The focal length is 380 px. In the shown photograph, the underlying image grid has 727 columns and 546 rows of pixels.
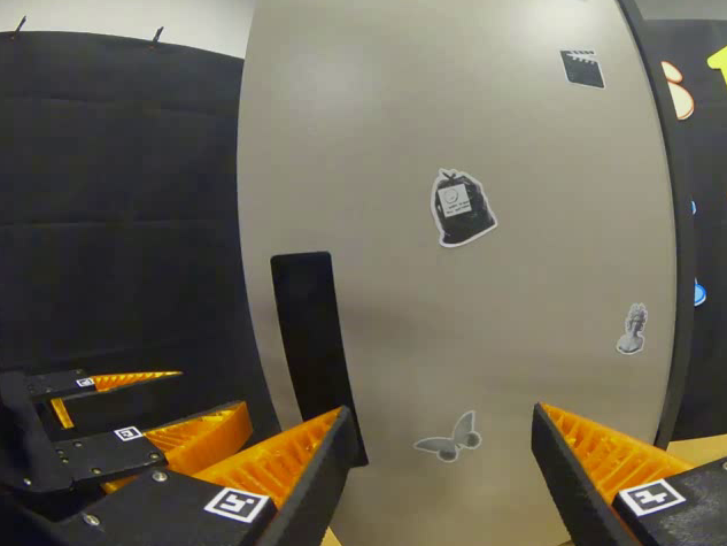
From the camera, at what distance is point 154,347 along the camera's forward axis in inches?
26.32

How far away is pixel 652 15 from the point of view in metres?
0.64

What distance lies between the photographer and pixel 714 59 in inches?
20.55

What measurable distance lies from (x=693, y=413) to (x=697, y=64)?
1.16 m

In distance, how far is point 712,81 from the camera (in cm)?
54.9

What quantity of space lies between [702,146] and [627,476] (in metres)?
1.07

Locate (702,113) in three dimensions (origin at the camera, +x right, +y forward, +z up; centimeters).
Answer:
(91.9, 59.7, 50.2)

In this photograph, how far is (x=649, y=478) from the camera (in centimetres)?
6.6

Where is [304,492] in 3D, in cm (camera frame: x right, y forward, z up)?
(-2.1, 9.2, -7.4)

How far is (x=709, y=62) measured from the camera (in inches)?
21.27

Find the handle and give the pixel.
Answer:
[310, 340]

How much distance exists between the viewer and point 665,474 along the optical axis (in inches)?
2.52

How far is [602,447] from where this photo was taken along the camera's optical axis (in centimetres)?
9.4
